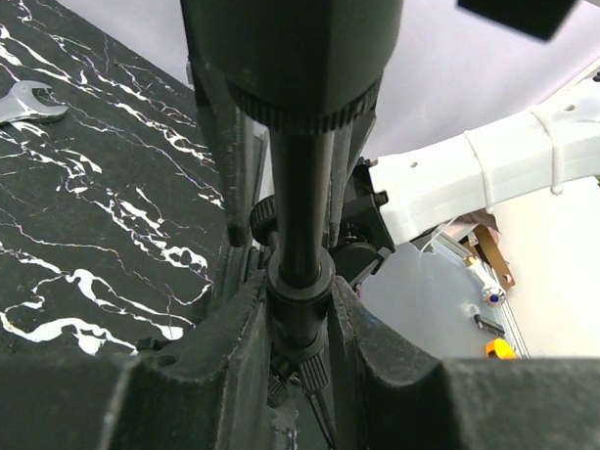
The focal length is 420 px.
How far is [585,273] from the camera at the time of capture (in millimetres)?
2147

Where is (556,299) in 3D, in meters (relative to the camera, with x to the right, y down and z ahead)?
(1.347, 0.393, 2.175)

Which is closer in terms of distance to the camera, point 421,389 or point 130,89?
point 421,389

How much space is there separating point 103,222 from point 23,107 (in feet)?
0.40

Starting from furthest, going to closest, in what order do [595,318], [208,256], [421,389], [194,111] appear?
[595,318], [194,111], [208,256], [421,389]

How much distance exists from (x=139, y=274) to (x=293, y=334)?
0.24 meters

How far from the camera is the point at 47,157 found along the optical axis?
354 millimetres

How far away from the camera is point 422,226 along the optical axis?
34.9 centimetres

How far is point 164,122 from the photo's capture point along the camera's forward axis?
484 millimetres

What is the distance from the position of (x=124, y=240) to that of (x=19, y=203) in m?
0.08

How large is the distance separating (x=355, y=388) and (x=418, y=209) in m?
0.28

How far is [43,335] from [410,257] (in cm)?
53.4

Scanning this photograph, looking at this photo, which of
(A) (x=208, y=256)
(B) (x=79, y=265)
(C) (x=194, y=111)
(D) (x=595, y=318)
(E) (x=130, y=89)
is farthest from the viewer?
(D) (x=595, y=318)

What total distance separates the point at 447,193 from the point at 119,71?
1.267ft

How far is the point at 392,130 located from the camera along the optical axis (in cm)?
64.3

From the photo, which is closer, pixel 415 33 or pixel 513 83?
pixel 415 33

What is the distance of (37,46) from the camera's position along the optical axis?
425mm

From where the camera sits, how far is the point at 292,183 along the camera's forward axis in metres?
0.09

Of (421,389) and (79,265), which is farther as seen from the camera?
(79,265)

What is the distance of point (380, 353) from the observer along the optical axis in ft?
0.26

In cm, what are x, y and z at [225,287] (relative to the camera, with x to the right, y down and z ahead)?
(-6.9, 5.8, 39.4)

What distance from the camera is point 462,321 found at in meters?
0.66

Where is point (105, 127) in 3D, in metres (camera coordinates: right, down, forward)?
(-0.191, -0.095, 0.418)
